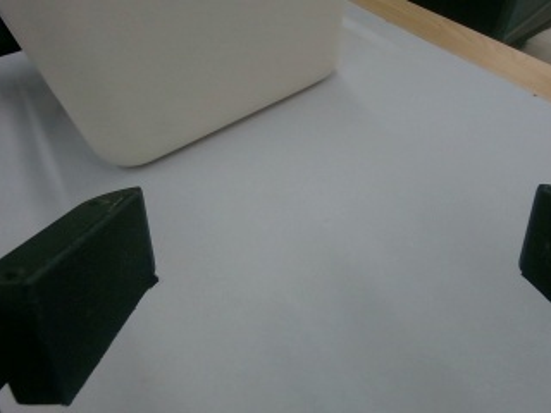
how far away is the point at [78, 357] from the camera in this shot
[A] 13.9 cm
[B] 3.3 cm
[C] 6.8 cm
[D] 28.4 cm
C
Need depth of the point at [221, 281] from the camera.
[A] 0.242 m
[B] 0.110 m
A
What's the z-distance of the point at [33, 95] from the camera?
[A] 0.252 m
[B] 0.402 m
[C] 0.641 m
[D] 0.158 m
B
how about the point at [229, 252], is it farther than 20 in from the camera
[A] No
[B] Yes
A
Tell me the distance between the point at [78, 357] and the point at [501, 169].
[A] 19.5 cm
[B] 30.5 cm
B
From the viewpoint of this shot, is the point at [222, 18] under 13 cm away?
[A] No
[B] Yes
A
